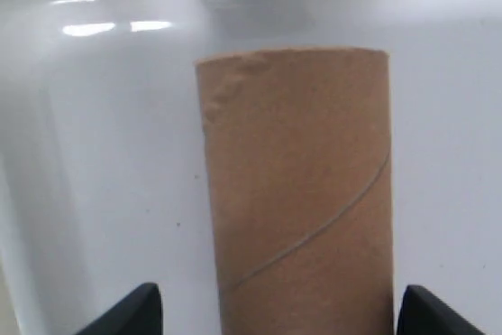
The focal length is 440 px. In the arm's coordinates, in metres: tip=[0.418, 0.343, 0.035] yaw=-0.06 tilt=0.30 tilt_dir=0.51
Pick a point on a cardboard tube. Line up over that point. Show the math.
Cardboard tube: at (297, 124)
Where the gripper would land: (285, 315)
Error right in the image: about -0.004 m
Error up in the image: about 0.052 m
Image right, in the arm's axes = (cos(yaw), sin(yaw)) = (cos(-0.06), sin(-0.06)) = (0.998, -0.060)
Image up, in the arm's axes = (-sin(yaw), cos(yaw)) = (0.060, 0.998)
Move = error right * image right + error up * image up = -0.004 * (0.998, -0.060) + 0.052 * (0.060, 0.998) = (-0.001, 0.052) m
New position = tip + move = (0.418, 0.343) + (-0.001, 0.052) = (0.417, 0.395) m
Length of the move = sqrt((-0.001)^2 + 0.052^2) = 0.052 m
Lined up to begin with (within 0.02 m)? 0.052 >= 0.02, so no
